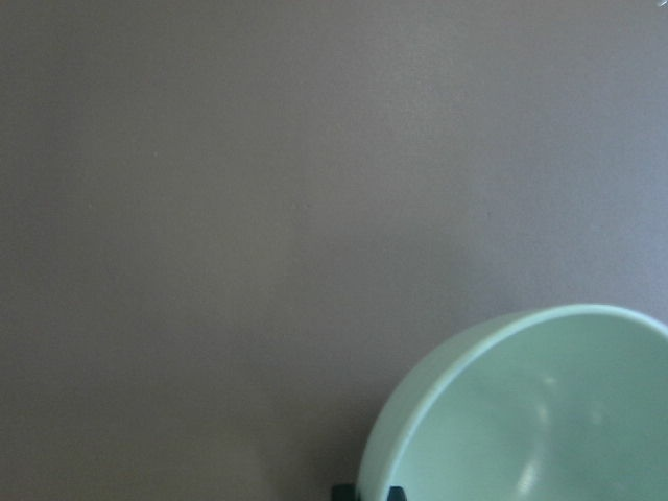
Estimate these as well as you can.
[request] Could you estimate how far the spot at <161, 40> is from the camera? [cm]
[reply] 21.4
[request] i need the depth for the bowl at <543, 416>
[cm]
[reply] 20.7
[request] Can you tell me whether the spot at <147, 263> or the spot at <405, 76> is closer to the camera?
[reply] spot at <147, 263>
[request] Kindly provide the distance between the bowl at <543, 416> and the spot at <405, 76>. [cm]
[reply] 16.9
